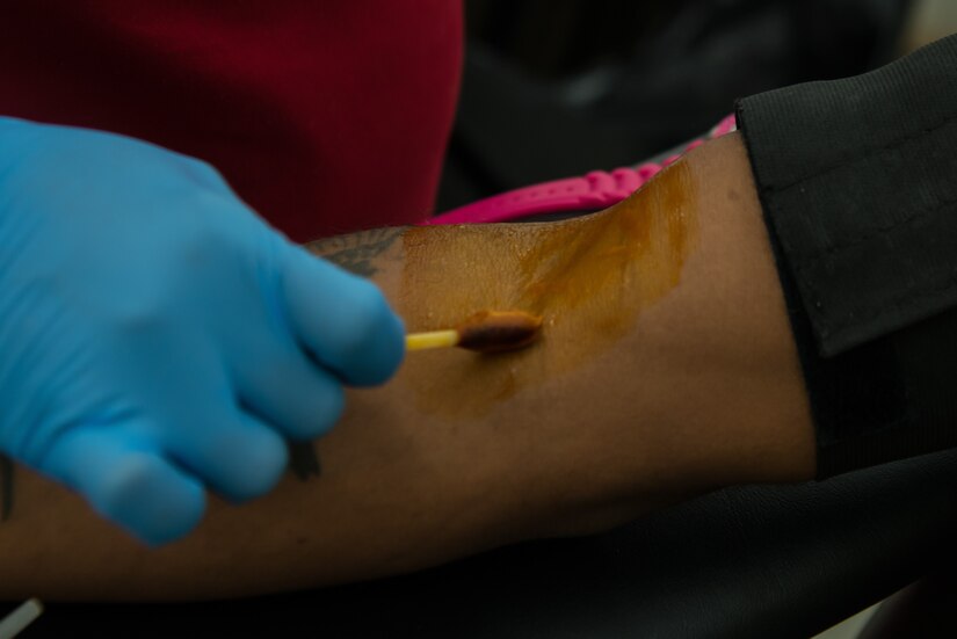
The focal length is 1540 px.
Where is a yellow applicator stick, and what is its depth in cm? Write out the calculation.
Position in the image: (483, 333)
Edges: (405, 342), (541, 326)
Size in the image = sqrt((541 - 405)**2 + (342 - 326)**2) = 137 px
Actual size ~ 4.0 cm
Depth = focal length * actual size / size in the image = 1540 * 4.0 / 137 = 45.0 cm
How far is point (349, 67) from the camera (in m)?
0.59
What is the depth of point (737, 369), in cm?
44.8
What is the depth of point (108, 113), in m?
0.55
